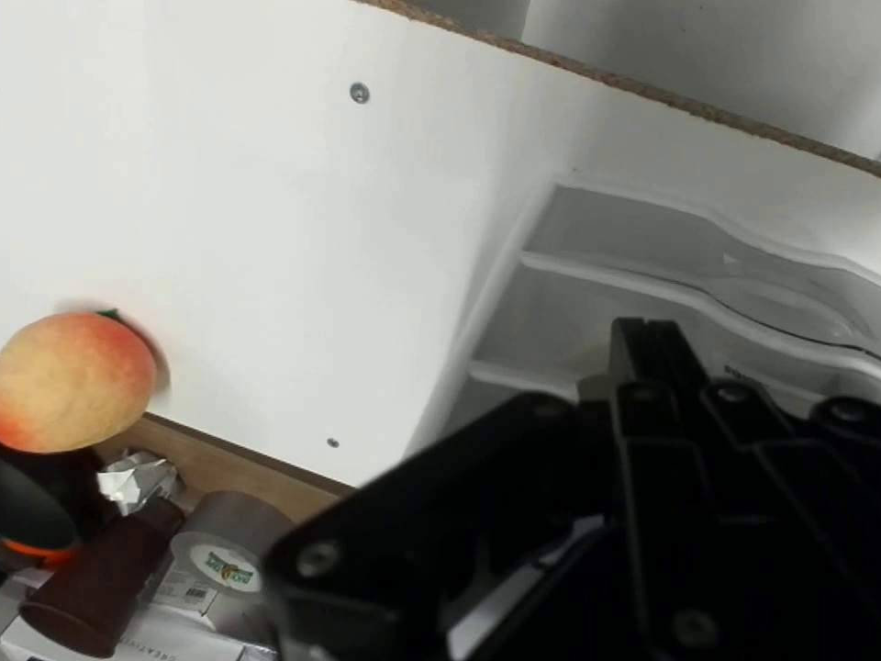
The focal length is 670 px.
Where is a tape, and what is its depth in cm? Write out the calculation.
Location: (234, 526)
Opposite edges: (207, 583), (250, 495)
Size in pixels = √((250 − 207)² + (583 − 495)²) = 98 px
True size ≈ 9.0 cm
Distance = focal length × true size ÷ size in pixels = 670 × 9.0 ÷ 98 = 61.5 cm
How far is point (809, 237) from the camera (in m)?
0.245
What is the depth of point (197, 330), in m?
0.368
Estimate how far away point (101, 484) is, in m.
0.577
